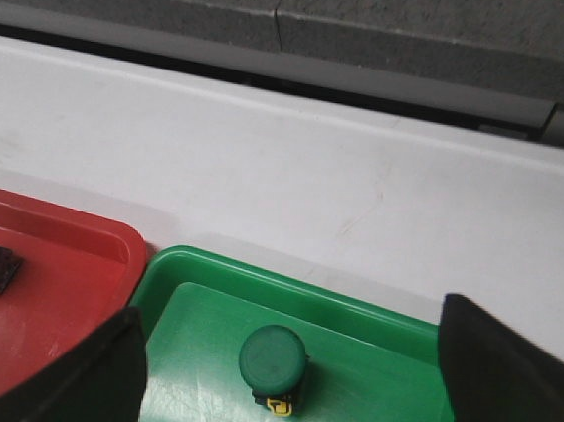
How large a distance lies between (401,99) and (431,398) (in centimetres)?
25.2

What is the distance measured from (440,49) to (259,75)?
18.3 cm

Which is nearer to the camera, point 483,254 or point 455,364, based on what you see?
point 455,364

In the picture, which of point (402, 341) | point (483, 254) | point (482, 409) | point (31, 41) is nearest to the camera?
point (482, 409)

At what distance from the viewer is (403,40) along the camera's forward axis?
361 mm

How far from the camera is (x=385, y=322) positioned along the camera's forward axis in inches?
12.89

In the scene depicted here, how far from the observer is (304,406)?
331 millimetres

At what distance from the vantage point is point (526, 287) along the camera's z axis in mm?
356

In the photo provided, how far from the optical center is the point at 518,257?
0.367 m

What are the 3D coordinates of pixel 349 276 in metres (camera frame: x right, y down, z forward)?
(0.051, 0.050, 0.373)

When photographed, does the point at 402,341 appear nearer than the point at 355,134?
Yes

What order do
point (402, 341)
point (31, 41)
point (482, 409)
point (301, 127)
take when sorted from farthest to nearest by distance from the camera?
point (31, 41)
point (301, 127)
point (402, 341)
point (482, 409)

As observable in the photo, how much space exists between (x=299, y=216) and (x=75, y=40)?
32.9cm

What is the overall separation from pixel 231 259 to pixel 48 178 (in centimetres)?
21.0

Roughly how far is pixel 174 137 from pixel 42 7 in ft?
0.587

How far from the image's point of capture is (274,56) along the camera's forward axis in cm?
44.0

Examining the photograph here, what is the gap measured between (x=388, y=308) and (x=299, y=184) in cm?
12.9

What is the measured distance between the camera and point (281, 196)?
1.366 feet

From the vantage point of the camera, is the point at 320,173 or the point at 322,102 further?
the point at 322,102

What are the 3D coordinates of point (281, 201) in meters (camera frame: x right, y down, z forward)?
(-0.001, -0.008, 0.414)

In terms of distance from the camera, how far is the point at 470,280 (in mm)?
362

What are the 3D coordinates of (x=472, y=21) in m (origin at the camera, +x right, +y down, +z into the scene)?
(0.138, -0.138, 0.355)

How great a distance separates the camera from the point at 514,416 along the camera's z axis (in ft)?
0.266
